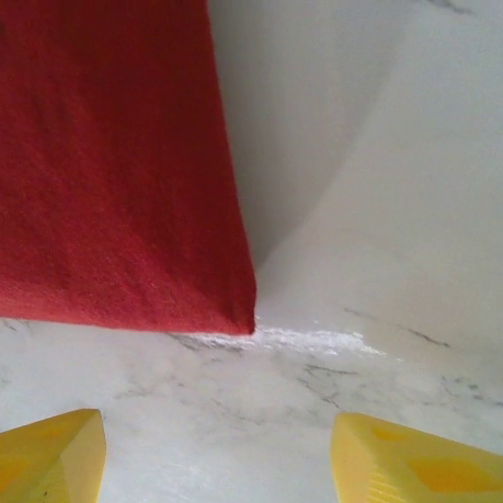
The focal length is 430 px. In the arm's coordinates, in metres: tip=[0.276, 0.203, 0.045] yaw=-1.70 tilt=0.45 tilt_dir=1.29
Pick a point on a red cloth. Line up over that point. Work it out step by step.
Red cloth: pixel (102, 101)
Where the gripper would land: (271, 354)
Error right in the picture ≈ -0.037 m
Error up in the picture ≈ 0.067 m
Picture right, in the arm's axes = (cos(yaw), sin(yaw)) = (cos(-1.70), sin(-1.70)) = (-0.129, -0.992)
Picture up, in the arm's axes = (-sin(yaw), cos(yaw)) = (0.992, -0.129)
Move = error right × picture right + error up × picture up = -0.037 × (-0.129, -0.992) + 0.067 × (0.992, -0.129) = (0.071, 0.028) m
New position = tip + move = (0.276, 0.203) + (0.071, 0.028) = (0.347, 0.231) m
Distance to move = √(0.071² + 0.028²) = 0.076 m
Lined up before the move (within 0.02 m)? 0.076 ≥ 0.02, so no
